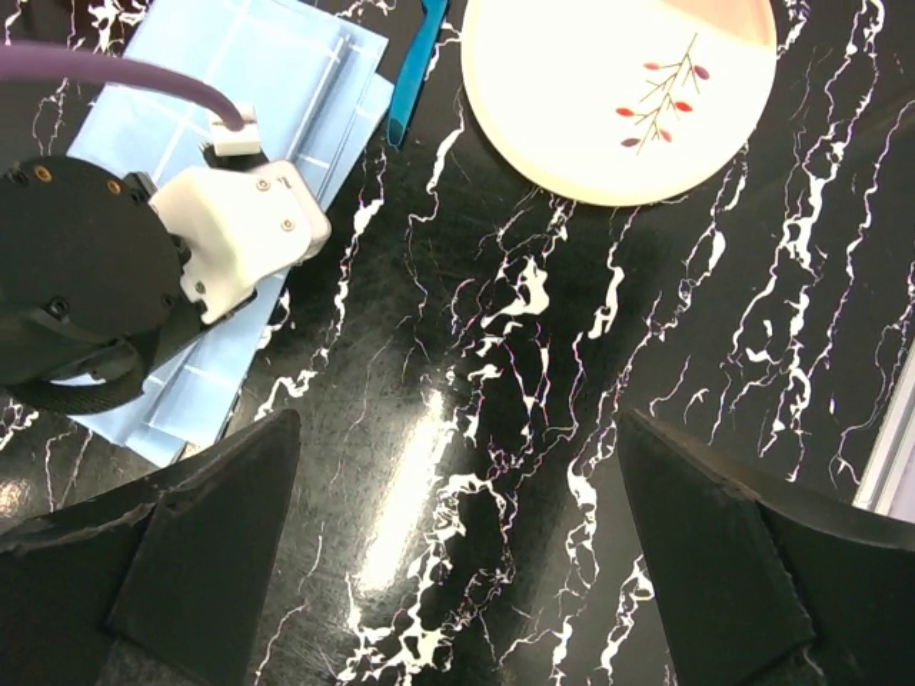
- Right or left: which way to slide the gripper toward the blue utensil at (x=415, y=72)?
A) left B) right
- A
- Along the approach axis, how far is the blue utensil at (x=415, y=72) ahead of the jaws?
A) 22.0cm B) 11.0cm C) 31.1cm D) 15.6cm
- C
